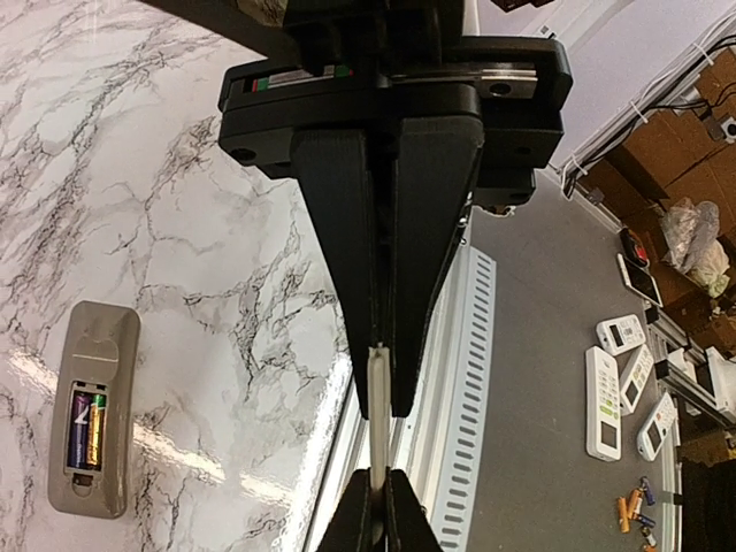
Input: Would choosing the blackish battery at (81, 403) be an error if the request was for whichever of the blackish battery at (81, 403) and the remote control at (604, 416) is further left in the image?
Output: no
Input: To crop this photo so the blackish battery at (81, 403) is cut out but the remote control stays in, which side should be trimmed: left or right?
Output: left
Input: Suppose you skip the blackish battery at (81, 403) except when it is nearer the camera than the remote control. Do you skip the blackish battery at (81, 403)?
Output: no
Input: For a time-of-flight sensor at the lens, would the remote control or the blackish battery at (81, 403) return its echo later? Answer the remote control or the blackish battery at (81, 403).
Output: the remote control
